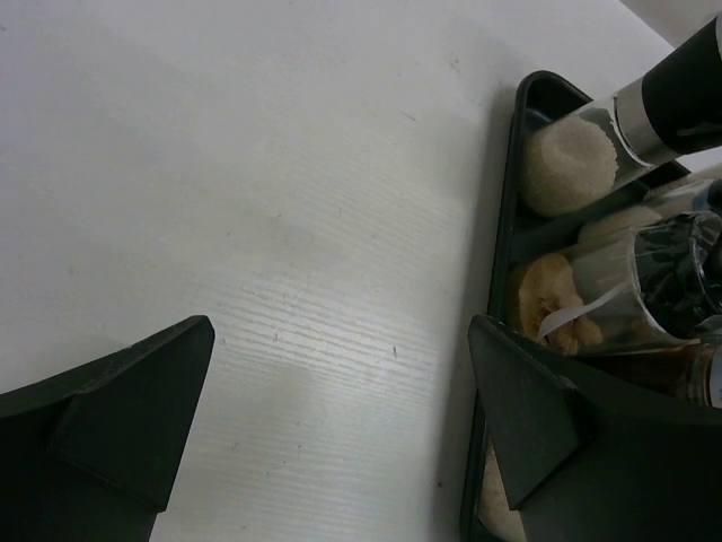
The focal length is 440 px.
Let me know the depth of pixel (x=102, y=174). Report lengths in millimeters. 193 mm
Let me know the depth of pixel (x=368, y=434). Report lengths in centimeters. 22.0 cm
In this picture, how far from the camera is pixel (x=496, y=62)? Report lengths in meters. 0.332 m
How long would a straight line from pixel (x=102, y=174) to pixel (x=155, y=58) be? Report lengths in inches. 2.7 in
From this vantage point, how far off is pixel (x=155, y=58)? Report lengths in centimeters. 21.5 cm
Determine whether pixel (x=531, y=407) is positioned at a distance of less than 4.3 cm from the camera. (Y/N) N
